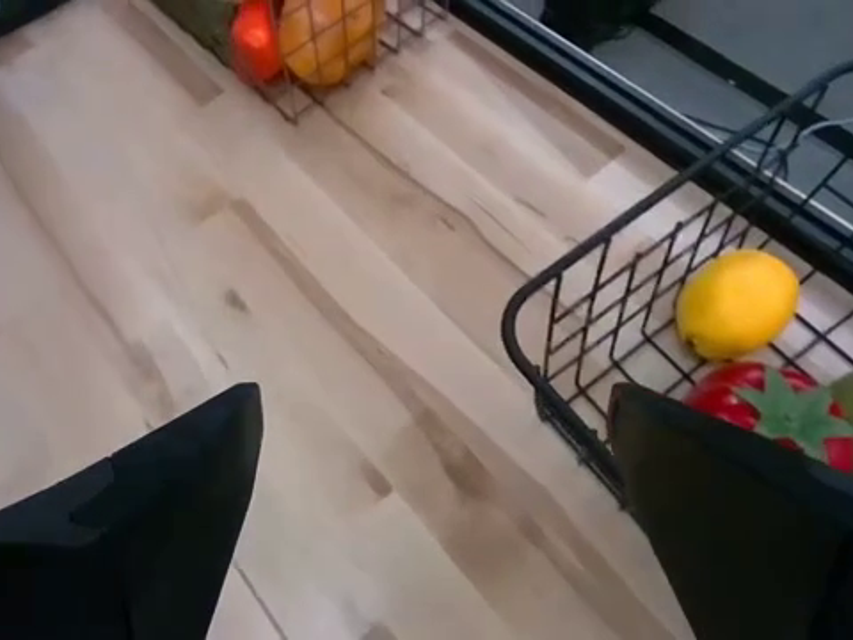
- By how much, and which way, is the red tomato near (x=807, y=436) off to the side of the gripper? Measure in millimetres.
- Close to 158 mm to the right.
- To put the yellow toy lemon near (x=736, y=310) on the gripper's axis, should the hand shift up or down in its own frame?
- Shift down.
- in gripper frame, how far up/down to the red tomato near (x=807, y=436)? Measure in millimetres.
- The gripper should go 72 mm down.
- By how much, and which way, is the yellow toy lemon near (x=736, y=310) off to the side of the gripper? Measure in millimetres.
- Close to 159 mm to the right.
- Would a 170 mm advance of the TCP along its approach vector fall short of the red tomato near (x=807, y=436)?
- no
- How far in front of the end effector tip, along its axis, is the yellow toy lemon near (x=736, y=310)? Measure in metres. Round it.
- Looks like 0.17 m.
